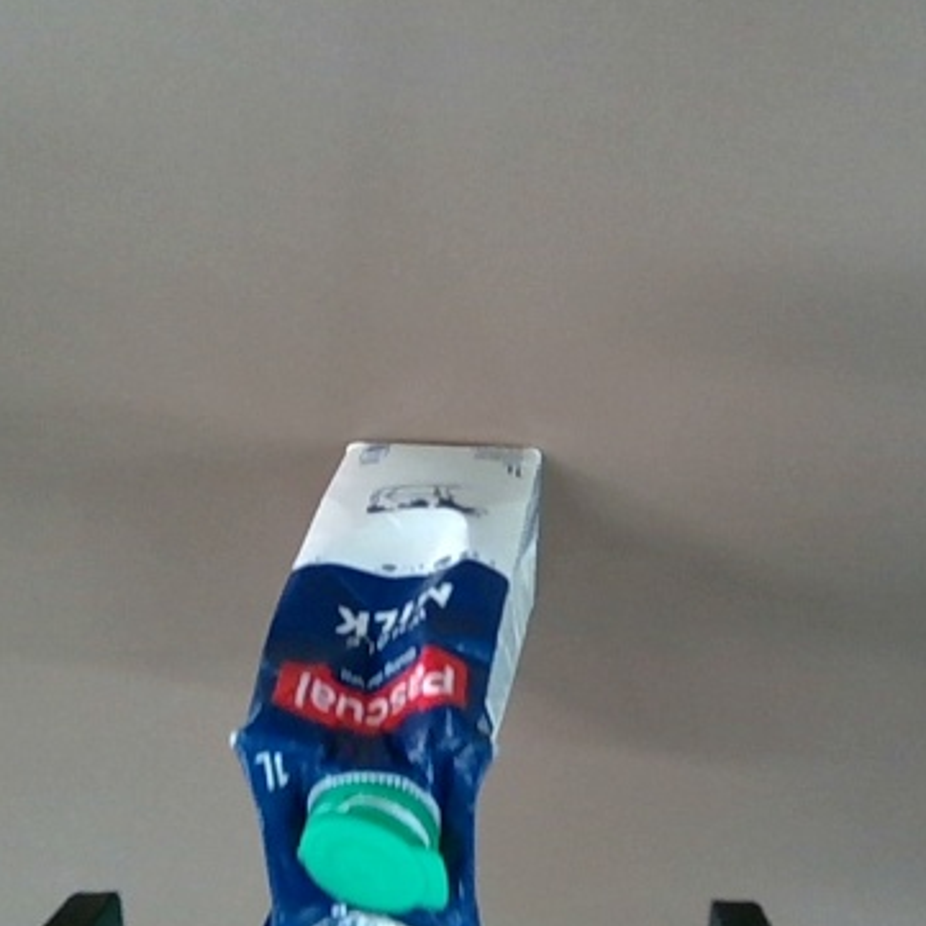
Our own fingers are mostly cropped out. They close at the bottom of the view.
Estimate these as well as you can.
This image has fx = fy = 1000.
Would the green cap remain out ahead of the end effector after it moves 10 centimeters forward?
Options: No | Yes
No
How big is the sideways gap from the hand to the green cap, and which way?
Left by 1.6 centimeters.
